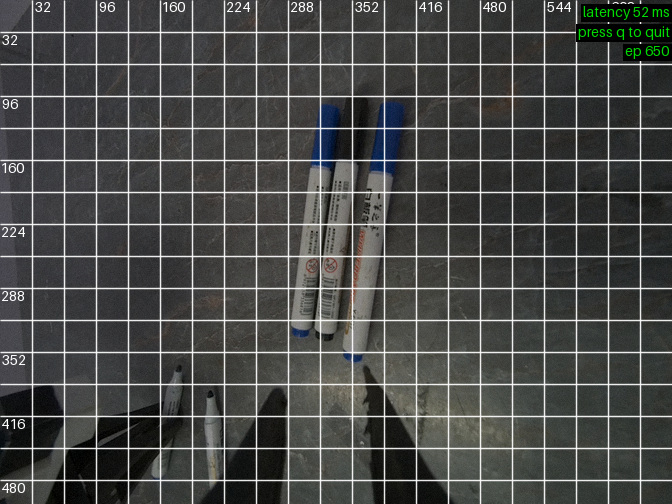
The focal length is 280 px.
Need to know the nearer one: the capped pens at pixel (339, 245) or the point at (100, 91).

The capped pens at pixel (339, 245).

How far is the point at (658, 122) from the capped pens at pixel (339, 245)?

Around 0.141 m.

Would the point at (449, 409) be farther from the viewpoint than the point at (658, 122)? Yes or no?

Yes.

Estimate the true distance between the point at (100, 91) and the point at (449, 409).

Around 0.458 m.

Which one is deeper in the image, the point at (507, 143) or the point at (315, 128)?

The point at (315, 128).

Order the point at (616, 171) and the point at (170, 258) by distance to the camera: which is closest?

The point at (616, 171).

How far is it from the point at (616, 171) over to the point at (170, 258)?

Around 0.318 m.

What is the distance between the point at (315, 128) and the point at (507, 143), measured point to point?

Around 0.110 m.

